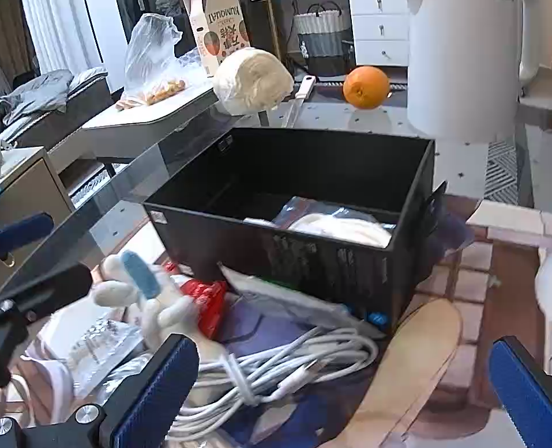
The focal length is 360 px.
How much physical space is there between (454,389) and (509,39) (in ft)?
1.152

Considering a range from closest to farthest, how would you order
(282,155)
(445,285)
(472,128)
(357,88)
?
(445,285)
(282,155)
(472,128)
(357,88)

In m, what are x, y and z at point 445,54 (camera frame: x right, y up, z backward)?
(0.173, 0.187, -0.317)

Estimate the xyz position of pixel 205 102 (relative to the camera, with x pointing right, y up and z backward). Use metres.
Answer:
(-0.238, 0.388, -1.087)

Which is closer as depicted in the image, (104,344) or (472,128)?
(104,344)

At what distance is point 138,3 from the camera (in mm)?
2354

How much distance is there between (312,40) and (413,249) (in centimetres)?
214.2

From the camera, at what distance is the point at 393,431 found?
0.152 metres

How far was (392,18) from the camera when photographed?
1.615 m

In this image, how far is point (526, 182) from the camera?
28.2 centimetres

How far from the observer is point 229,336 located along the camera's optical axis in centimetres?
22.6

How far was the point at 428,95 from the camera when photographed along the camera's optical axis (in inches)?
14.38

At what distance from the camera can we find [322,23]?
1860mm

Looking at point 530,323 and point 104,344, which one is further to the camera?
point 104,344

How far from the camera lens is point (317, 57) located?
2074 mm

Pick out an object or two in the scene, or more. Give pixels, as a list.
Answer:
- black box [304,211]

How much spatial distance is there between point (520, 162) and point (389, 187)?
0.182 metres

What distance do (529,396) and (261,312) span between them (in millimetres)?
187
